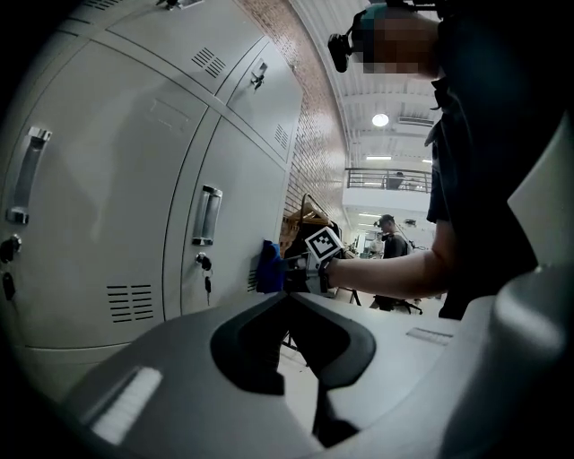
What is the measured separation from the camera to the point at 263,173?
1.126ft

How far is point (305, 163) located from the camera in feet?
5.260

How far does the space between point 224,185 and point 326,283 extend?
0.327 metres

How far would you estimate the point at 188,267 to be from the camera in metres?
0.199

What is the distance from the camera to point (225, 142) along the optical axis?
231 mm

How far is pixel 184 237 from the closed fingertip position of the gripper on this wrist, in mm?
197

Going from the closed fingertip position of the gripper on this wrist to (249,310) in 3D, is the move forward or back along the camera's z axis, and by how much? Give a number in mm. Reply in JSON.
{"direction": "back", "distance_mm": 35}

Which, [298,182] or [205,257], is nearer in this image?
[205,257]

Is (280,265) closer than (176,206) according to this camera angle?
No

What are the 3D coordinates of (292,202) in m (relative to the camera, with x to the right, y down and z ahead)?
(0.065, -0.277, 1.431)

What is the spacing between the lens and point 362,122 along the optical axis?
3485 mm

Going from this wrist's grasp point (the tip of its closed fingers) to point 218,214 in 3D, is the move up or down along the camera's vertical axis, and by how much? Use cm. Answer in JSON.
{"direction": "up", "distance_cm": 7.9}

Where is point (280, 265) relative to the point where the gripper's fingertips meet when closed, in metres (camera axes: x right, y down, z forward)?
(-0.026, 0.050, 0.249)

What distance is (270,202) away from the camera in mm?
387

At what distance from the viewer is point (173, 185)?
165mm

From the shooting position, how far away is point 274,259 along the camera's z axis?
359 millimetres

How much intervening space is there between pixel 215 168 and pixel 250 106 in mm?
201

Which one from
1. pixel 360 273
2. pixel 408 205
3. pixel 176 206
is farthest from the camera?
pixel 408 205

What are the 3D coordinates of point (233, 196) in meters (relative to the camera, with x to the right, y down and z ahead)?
(-0.112, -0.066, 0.271)

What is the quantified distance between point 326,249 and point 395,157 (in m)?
6.314

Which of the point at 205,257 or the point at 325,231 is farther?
the point at 325,231

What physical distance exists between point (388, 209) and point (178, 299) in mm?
5071

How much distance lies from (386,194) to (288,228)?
13.744 feet

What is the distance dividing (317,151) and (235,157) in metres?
2.087

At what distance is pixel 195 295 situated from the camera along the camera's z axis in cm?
20.8

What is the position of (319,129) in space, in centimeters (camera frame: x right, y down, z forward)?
(55.4, -166.2, 195.4)

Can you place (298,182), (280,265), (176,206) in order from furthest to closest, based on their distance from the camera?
(298,182), (280,265), (176,206)
